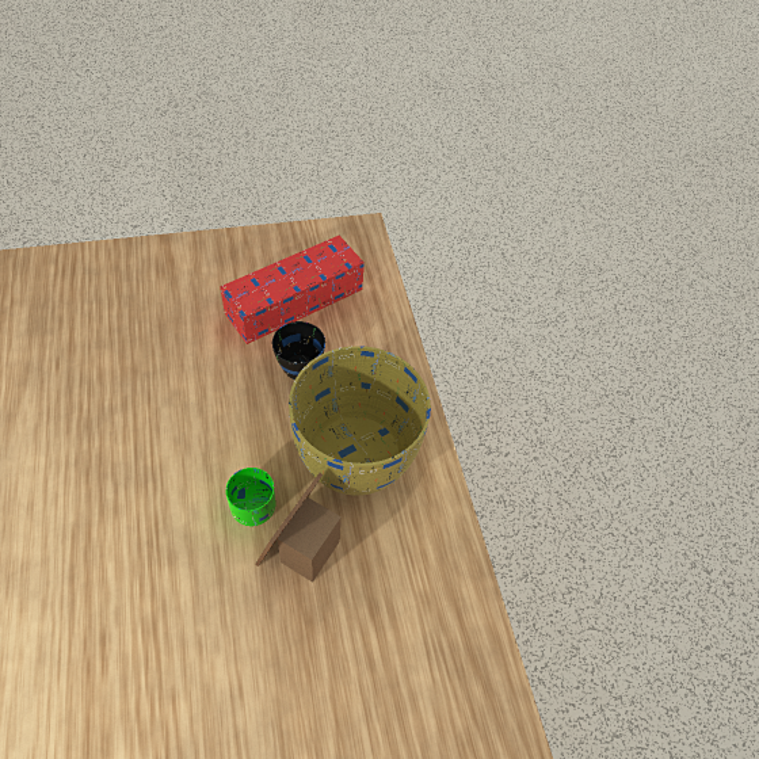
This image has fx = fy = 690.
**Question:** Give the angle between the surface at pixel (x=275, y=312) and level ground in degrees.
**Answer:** 90°

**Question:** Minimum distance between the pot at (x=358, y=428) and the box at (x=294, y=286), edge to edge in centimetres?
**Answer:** 18 centimetres

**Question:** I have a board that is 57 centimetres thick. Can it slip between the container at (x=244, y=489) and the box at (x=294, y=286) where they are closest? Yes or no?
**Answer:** no

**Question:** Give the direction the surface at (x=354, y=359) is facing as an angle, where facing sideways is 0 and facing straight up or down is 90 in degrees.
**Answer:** 2°

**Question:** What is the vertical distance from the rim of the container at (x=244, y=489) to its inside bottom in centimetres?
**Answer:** 5 centimetres

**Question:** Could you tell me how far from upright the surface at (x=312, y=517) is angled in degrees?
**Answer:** 90°

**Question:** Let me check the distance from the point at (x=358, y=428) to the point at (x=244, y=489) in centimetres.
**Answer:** 20 centimetres

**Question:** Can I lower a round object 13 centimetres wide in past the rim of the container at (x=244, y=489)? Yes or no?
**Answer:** no

